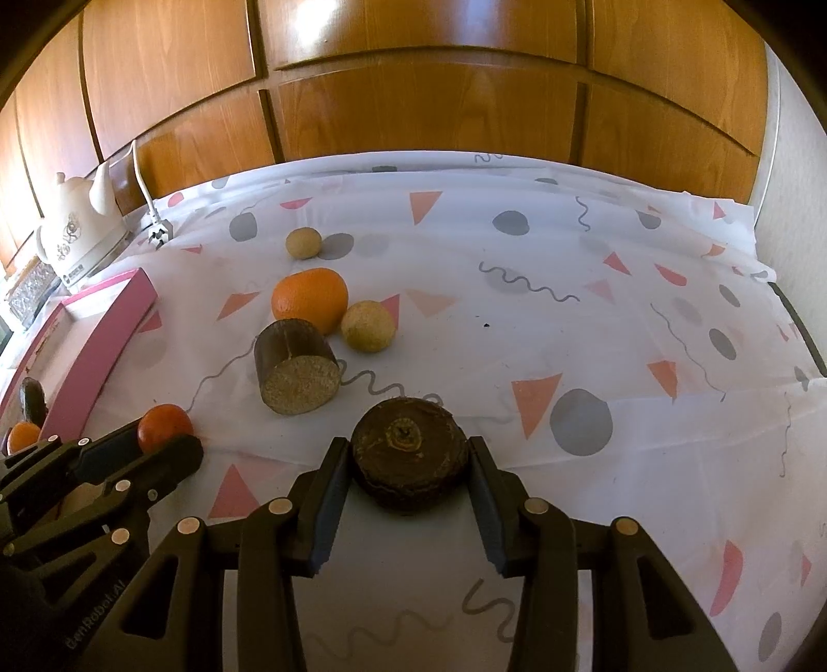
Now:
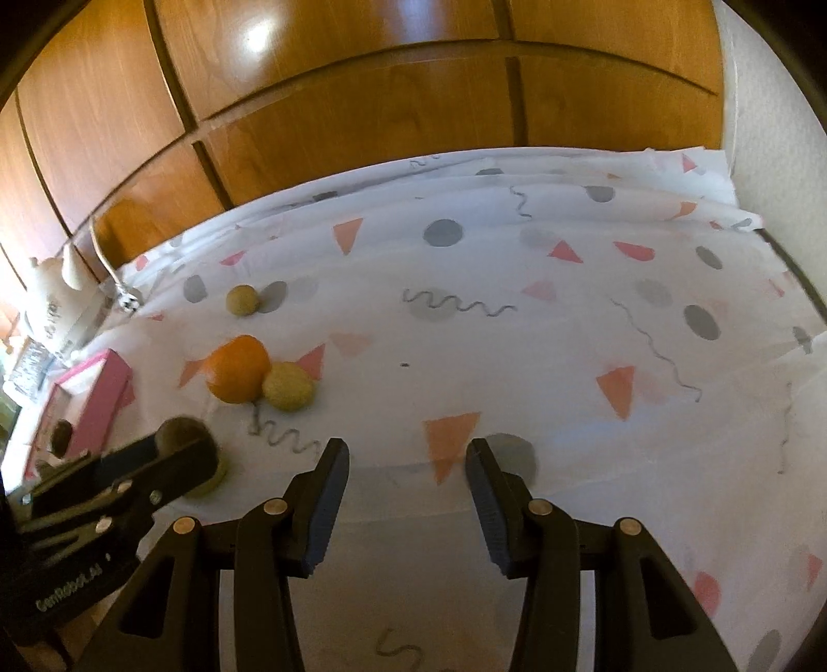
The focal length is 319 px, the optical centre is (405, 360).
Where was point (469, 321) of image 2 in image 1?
[541, 300]
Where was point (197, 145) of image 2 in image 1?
[263, 93]
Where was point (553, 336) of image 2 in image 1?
[612, 327]
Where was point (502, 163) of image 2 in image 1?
[560, 175]
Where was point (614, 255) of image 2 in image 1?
[655, 275]
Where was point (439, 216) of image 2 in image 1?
[510, 207]
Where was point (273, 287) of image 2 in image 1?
[336, 238]
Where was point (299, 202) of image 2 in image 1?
[357, 170]
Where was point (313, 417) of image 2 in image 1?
[391, 361]
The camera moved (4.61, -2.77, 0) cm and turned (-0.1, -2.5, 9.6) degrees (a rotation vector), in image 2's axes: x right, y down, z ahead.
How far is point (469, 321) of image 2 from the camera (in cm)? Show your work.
Match in image 1: (541, 300)
Lens distortion: too large to triangulate
Depth by eye ≈ 17.1 cm
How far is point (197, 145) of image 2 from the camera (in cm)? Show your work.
Match in image 1: (263, 93)
Lens distortion: too large to triangulate
Depth by eye ≈ 26.9 cm
